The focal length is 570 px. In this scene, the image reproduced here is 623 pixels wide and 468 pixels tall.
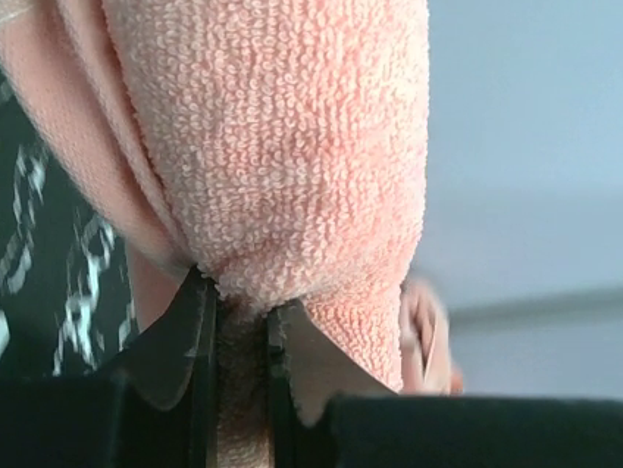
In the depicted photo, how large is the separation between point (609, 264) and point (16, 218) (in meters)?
0.803

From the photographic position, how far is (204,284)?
12.8cm

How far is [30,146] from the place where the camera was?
0.333 m

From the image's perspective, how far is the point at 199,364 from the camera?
0.294ft

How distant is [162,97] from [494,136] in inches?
23.26

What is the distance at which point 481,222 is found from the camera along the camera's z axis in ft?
2.606

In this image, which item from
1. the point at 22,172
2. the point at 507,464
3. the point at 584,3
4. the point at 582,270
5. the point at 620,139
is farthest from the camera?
the point at 582,270

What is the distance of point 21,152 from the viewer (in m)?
0.327

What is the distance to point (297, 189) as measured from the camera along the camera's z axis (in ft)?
0.351

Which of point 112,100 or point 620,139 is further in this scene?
point 620,139

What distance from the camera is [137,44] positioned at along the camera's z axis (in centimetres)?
9.7

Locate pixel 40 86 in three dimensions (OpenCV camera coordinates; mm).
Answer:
(-55, -30, 110)

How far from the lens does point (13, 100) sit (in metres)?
0.328

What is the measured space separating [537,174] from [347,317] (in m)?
0.629

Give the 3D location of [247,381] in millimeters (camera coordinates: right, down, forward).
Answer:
(-13, 31, 120)

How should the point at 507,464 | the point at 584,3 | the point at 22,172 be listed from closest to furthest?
the point at 507,464 < the point at 22,172 < the point at 584,3

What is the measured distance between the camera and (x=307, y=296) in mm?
118

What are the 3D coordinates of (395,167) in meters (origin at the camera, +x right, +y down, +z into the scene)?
(0.016, -0.013, 0.114)

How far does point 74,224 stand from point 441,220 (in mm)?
549

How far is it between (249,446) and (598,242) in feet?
2.599

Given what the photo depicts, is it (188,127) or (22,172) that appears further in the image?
(22,172)

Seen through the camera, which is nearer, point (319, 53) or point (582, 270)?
point (319, 53)

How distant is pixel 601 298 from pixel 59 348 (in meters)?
0.866
